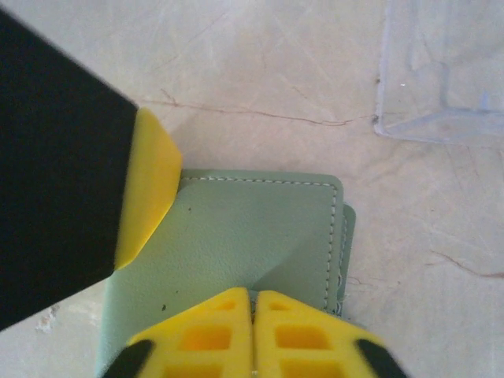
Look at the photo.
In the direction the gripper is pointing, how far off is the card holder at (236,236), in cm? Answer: approx. 1.1 cm
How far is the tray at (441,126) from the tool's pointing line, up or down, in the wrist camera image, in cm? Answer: up: 4.6 cm
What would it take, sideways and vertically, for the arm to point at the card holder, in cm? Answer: left: 0.5 cm, up: 1.8 cm
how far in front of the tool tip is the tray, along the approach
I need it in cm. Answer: approx. 3.7 cm
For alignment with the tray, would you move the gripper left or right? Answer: right
